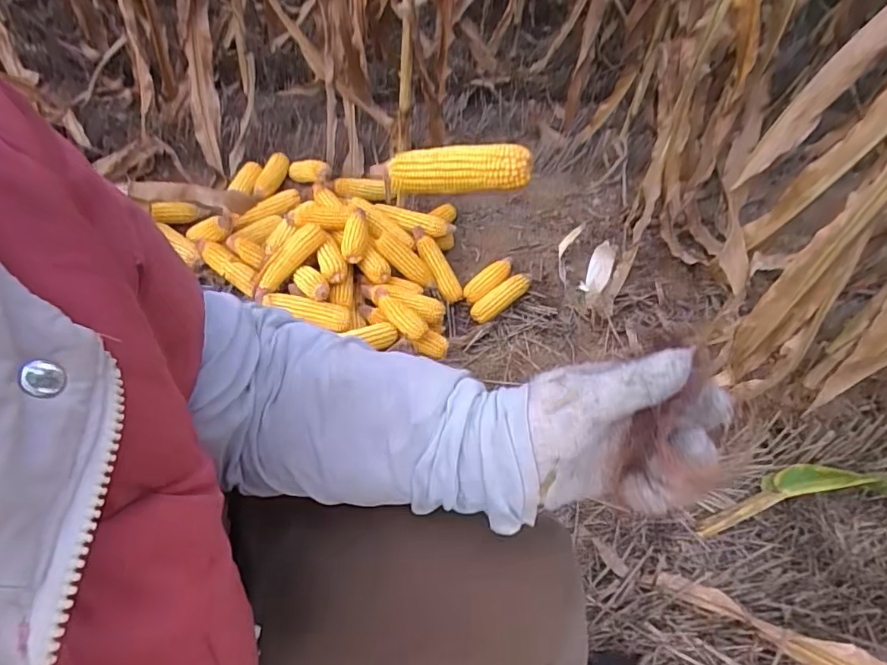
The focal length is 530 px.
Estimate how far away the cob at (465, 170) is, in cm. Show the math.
Opposite edges: (381, 175), (532, 164)
Real size ≈ 18.8 cm
Apparent size = √((532 − 381)² + (175 − 164)²) = 151 px
Depth = focal length × real size ÷ apparent size = 530 × 18.8 ÷ 151 = 66.0 cm
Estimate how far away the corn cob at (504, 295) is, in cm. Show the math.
Opposite edges: (472, 319), (529, 276)
Real size ≈ 16.8 cm
Apparent size = √((529 − 472)² + (319 − 276)²) = 71 px
Depth = focal length × real size ÷ apparent size = 530 × 16.8 ÷ 71 = 125.4 cm
